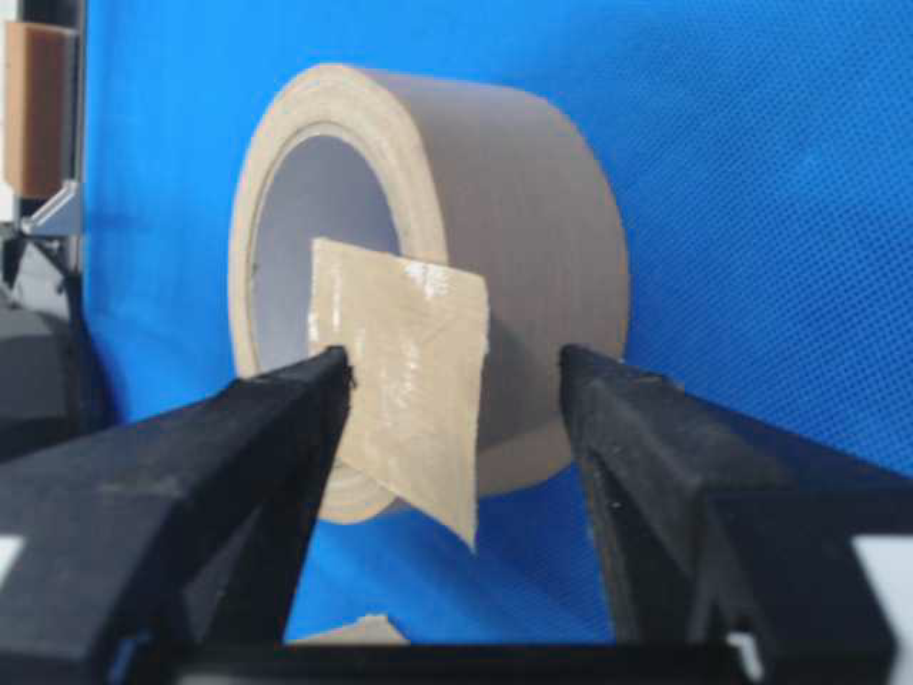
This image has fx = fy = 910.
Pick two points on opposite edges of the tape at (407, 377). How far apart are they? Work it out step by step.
Real size ≈ 5.0 cm
Opposite edges: (386, 507), (401, 256)
Size in the image = √((401 − 386)² + (507 − 256)²) = 251 px
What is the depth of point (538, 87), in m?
0.20
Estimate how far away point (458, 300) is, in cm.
14.8
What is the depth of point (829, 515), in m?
0.07
